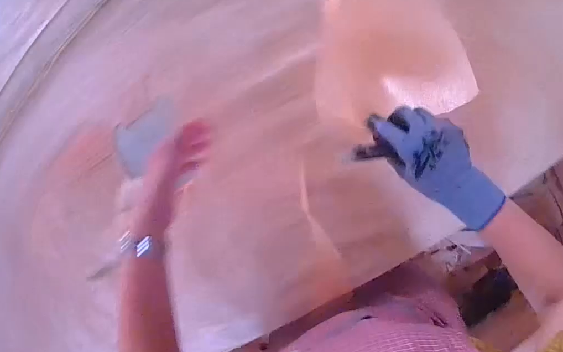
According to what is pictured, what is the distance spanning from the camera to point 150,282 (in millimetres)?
373

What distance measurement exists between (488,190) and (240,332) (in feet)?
1.642

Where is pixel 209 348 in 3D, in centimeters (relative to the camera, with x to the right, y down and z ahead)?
(-15.9, 33.9, 61.0)

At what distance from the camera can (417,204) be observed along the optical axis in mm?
527

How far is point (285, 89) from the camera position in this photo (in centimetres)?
52.4

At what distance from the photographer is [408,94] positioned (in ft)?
1.488

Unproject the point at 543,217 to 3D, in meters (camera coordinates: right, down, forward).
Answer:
(1.173, 0.201, 1.204)

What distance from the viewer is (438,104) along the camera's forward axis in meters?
0.453

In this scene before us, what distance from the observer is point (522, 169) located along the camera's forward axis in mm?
509

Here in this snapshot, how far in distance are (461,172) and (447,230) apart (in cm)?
21.6

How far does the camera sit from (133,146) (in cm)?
57.9

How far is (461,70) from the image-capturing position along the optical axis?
0.438 meters

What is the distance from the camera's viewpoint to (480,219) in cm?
33.9

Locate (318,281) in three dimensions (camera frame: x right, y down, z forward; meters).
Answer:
(0.059, 0.183, 0.570)
